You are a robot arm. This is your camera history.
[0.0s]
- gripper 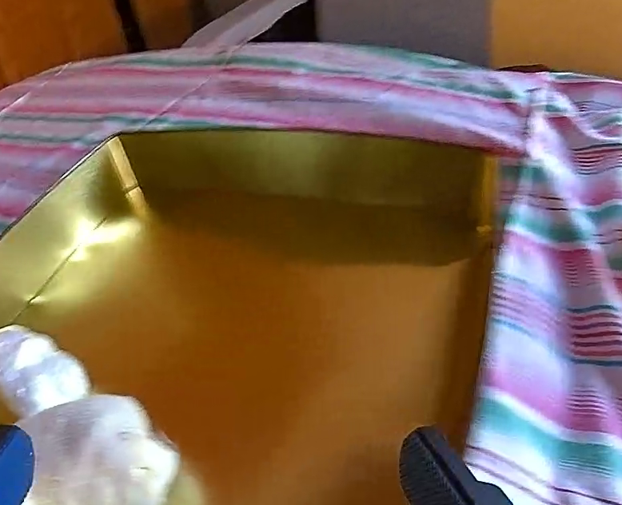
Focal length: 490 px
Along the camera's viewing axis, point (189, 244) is 30.9 cm out.
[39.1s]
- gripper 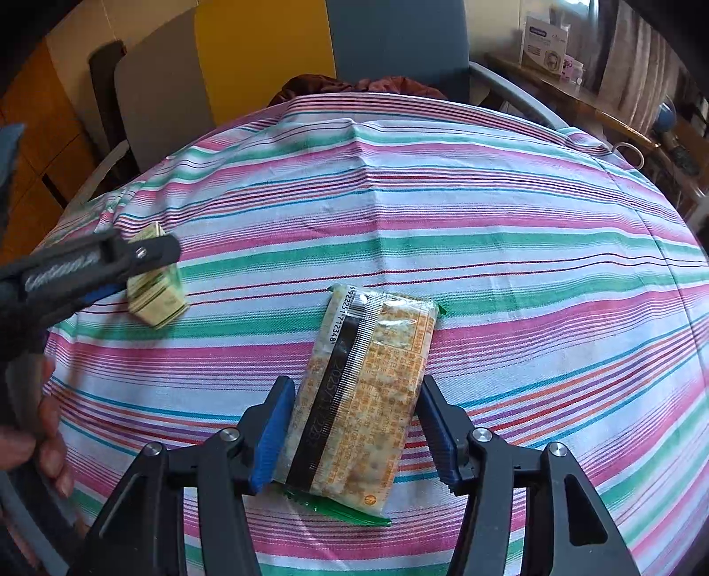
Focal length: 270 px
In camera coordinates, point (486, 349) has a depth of 12.6 cm.
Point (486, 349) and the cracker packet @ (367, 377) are 6.4 cm apart.
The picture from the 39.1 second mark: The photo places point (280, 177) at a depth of 20.2 cm.
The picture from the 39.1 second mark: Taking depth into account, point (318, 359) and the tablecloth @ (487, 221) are 14.4 cm apart.
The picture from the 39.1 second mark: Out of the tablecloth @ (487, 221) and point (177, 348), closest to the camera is point (177, 348).
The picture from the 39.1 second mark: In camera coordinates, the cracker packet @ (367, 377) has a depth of 11.2 cm.
